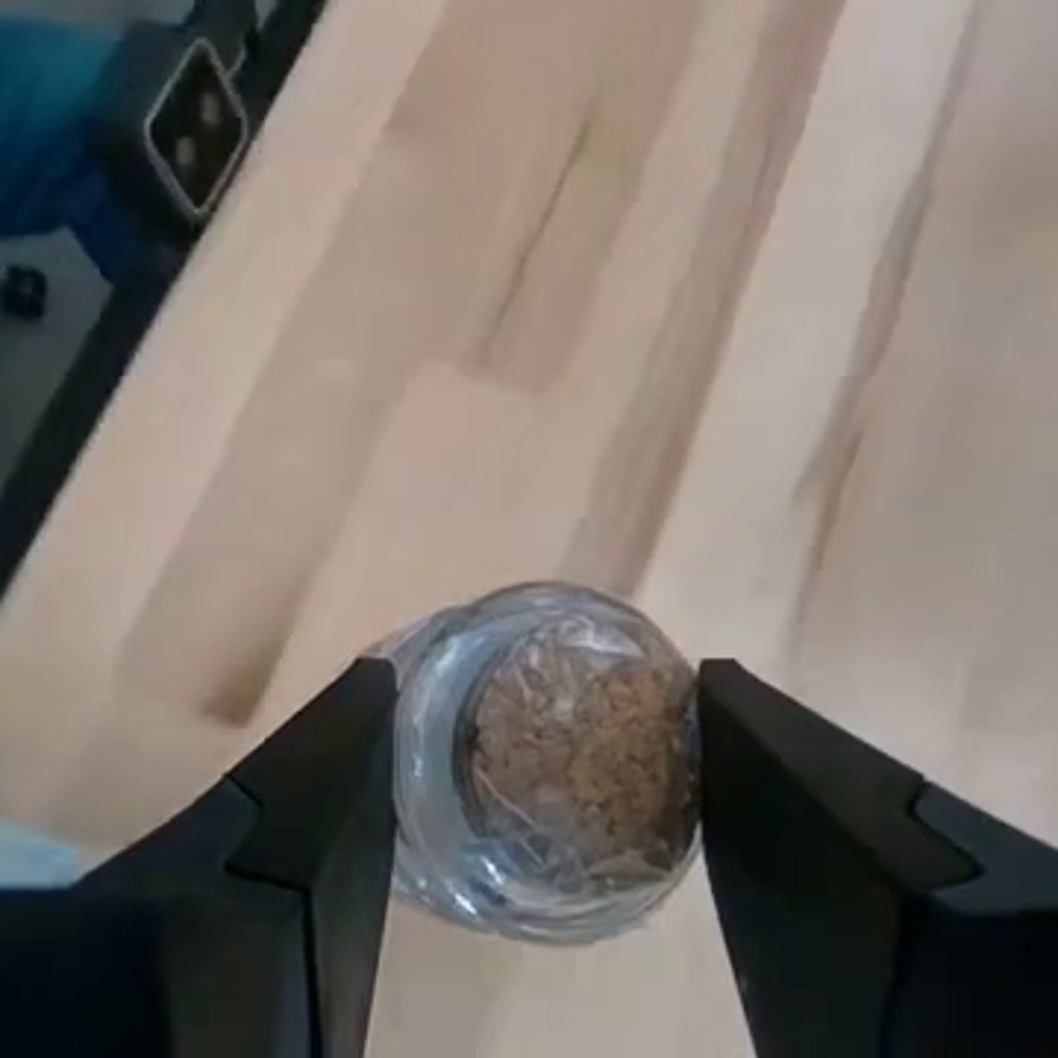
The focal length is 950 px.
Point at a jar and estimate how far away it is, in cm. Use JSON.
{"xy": [548, 747], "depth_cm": 9.5}
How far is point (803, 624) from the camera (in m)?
0.27
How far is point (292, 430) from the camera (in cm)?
30.7
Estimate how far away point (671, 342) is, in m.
0.30
